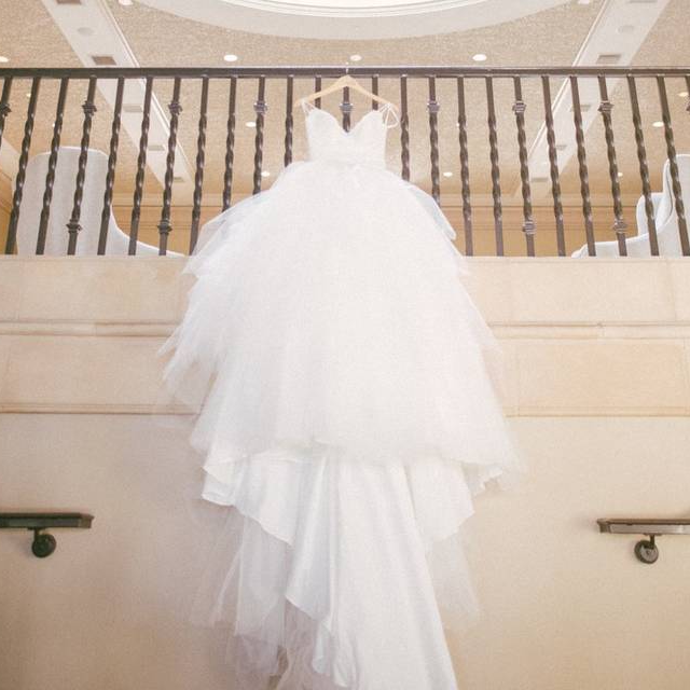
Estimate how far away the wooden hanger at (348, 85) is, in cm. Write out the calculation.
Edge pixels: (298, 104), (395, 105)
True size ~ 37.9 cm
Size in pixels = sqrt((395 - 298)**2 + (105 - 104)**2) = 97 px
Focal length ~ 630 px
Depth = focal length * true size / size in pixels = 630 * 37.9 / 97 = 246.2 cm
